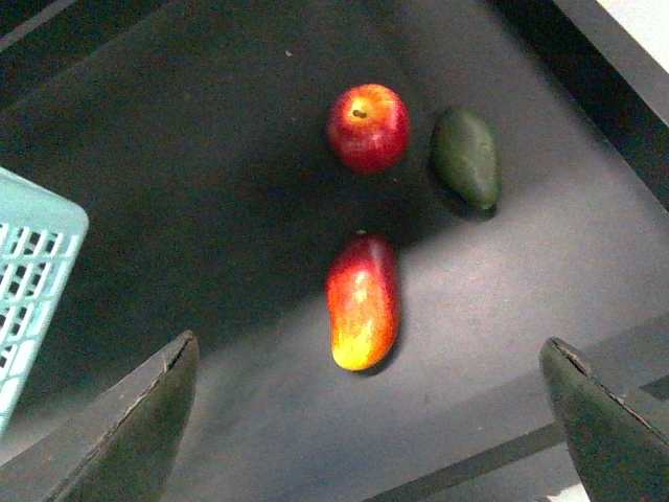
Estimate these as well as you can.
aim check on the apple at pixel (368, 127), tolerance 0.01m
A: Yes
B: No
B
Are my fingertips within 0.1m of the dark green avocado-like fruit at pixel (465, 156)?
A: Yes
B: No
B
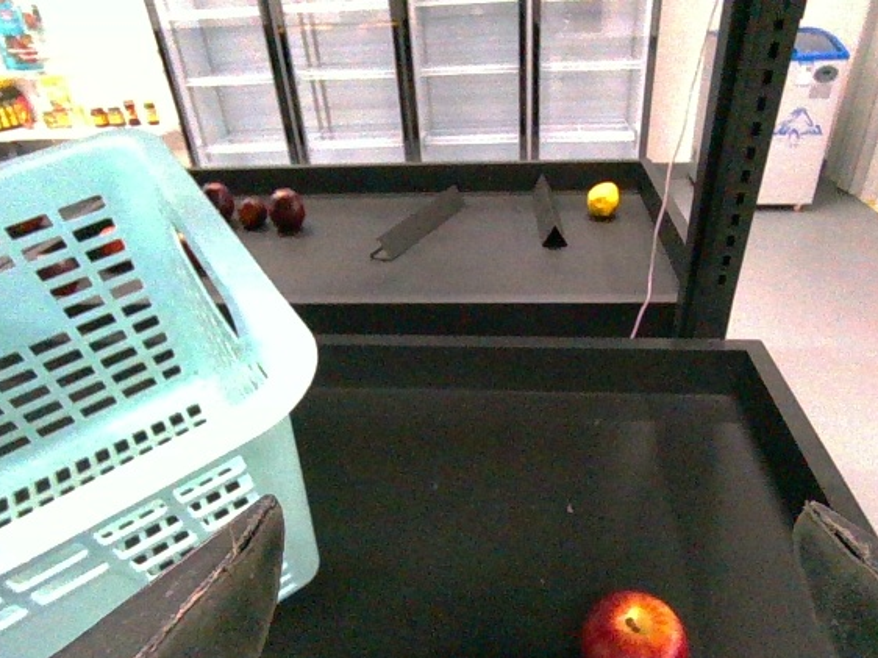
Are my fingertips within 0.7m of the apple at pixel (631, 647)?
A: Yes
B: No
A
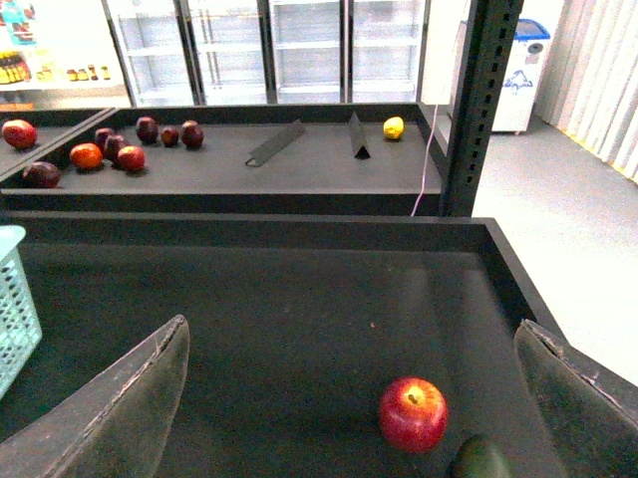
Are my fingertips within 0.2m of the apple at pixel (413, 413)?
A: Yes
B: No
B
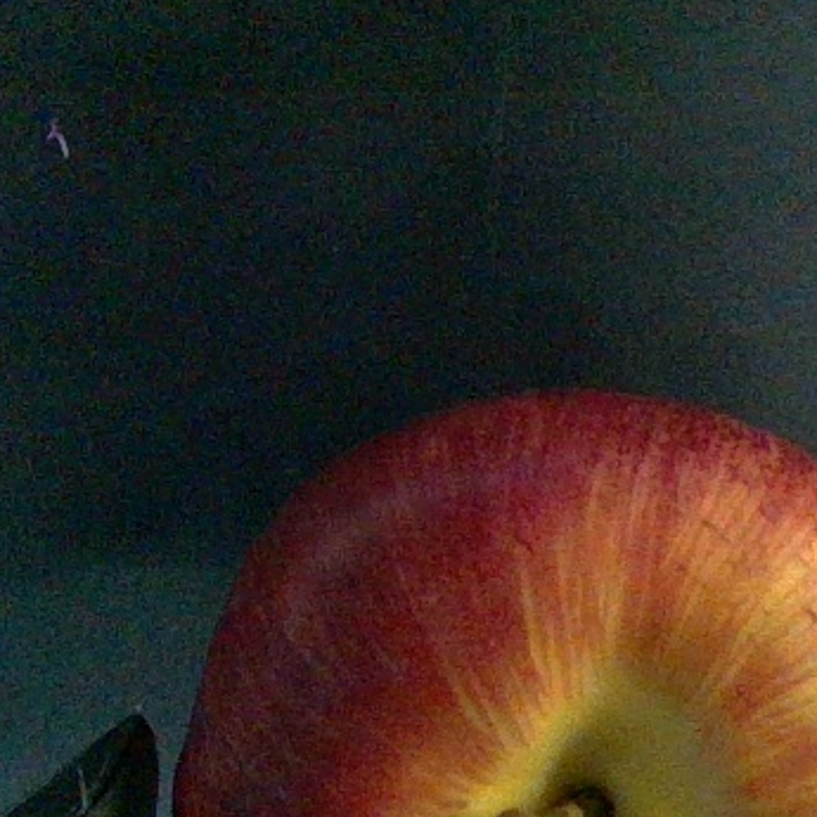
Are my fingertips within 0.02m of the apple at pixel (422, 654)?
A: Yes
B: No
B
